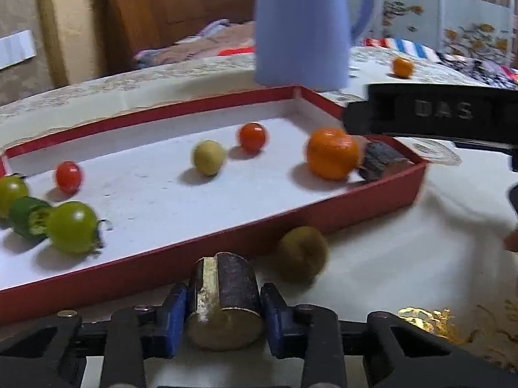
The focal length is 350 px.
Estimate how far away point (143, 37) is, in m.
1.15
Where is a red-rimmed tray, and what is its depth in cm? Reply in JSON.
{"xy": [172, 216], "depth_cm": 23.5}
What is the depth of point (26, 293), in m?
0.15
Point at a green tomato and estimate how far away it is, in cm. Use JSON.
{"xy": [10, 187], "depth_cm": 23.0}
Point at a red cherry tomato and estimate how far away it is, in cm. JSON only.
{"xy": [67, 173], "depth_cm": 25.9}
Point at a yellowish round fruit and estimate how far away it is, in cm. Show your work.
Location: (208, 156)
Endpoints: (198, 170), (218, 143)
Size in the image = √((218 − 198)² + (170 − 143)²) = 34 px
Actual size ≈ 2.6 cm
Distance = focal length × actual size ÷ size in the image = 350 × 2.6 ÷ 34 = 26.8 cm
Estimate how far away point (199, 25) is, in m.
1.48
